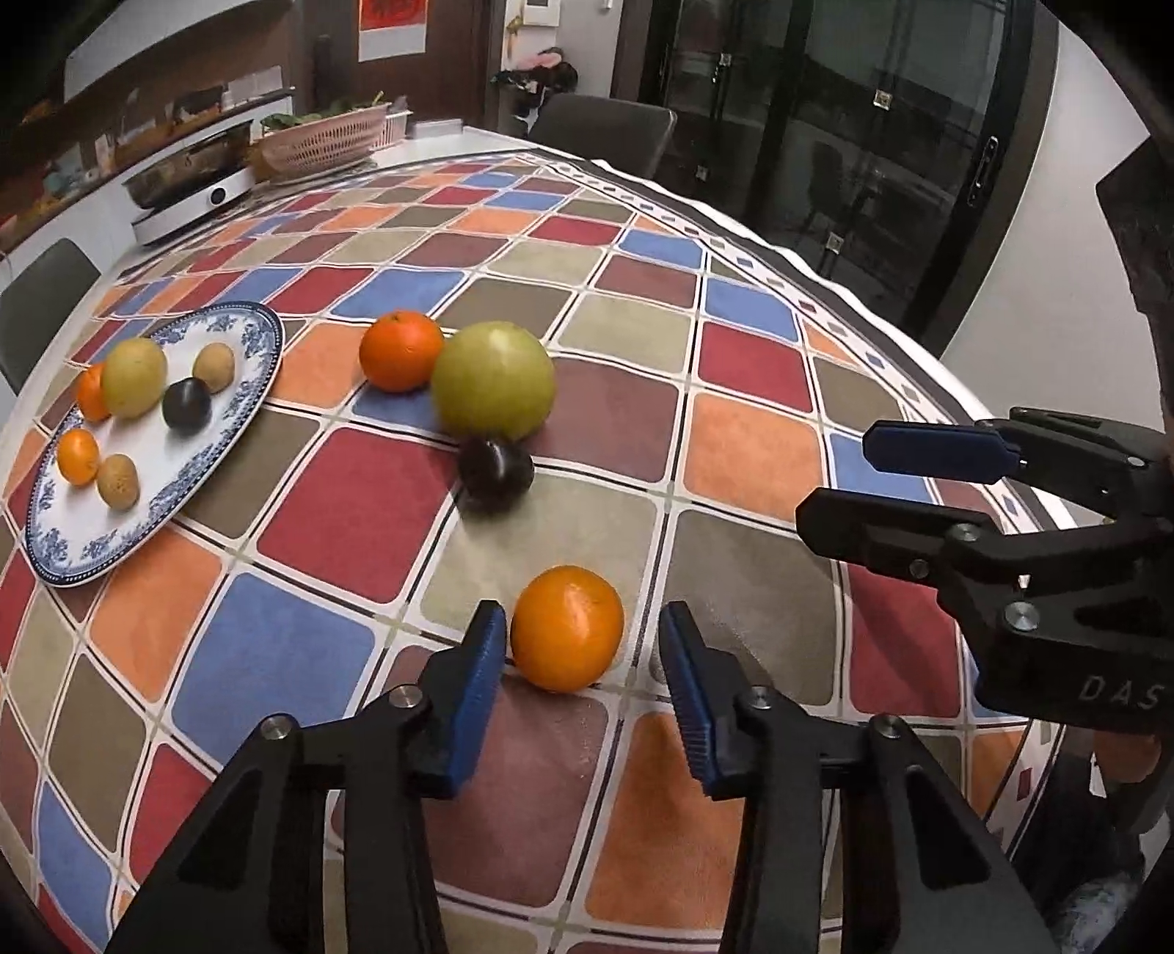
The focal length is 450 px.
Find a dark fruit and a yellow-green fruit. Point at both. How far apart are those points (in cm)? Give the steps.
Dark fruit: pixel (495, 468), depth ~ 14.6 cm
Yellow-green fruit: pixel (491, 385), depth ~ 15.0 cm
Offset in the image plane ~ 2.9 cm
Depth offset = 15.0 - 14.6 = 0.4 cm
Straight-line distance = sqrt(offset in the image plane**2 + depth offset**2) = sqrt(2.9**2 + 0.4**2) = 2.9 cm
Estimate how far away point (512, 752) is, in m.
0.112
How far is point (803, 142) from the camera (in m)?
0.897
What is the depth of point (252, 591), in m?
0.129
